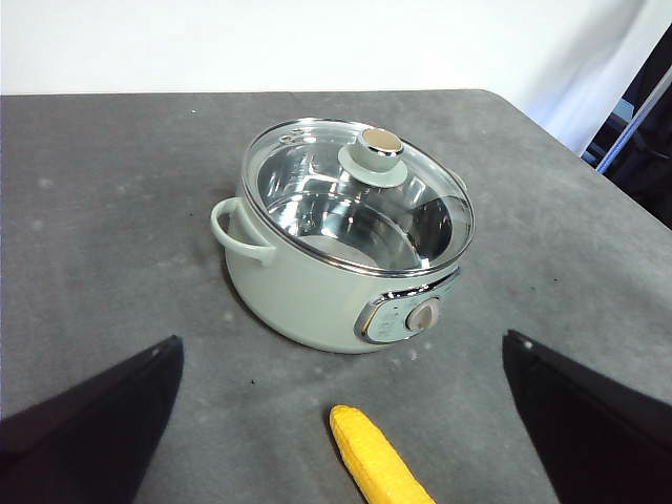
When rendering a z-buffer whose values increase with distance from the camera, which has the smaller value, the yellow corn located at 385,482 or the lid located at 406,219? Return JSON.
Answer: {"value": "the yellow corn"}
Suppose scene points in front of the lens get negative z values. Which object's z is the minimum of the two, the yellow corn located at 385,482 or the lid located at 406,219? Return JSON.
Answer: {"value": "the lid"}
